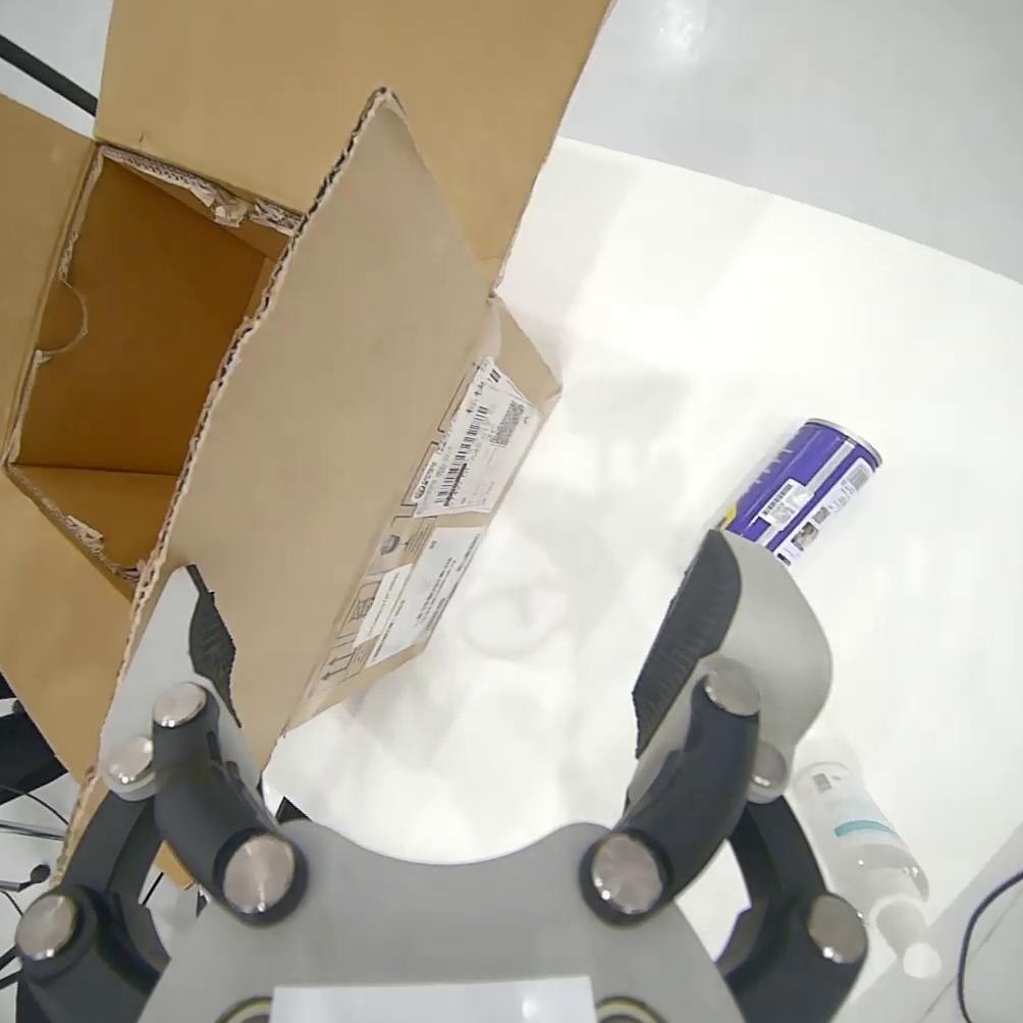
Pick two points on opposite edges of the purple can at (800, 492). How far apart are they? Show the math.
Real size ≈ 4.3 cm
Edge pixels: (767, 462), (828, 518)
Size in pixels = sqrt((828 - 767)^2 + (518 - 462)^2) = 83 px
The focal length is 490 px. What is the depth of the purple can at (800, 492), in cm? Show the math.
Distance = focal length * real size / size in pixels = 490 * 4.3 / 83 = 25.4 cm
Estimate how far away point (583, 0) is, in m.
0.168
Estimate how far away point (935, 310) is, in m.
0.268
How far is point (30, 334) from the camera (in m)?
0.326
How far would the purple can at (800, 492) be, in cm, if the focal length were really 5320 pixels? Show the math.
Distance = focal length * real size / size in pixels = 5320 * 4.3 / 83 = 275.6 cm
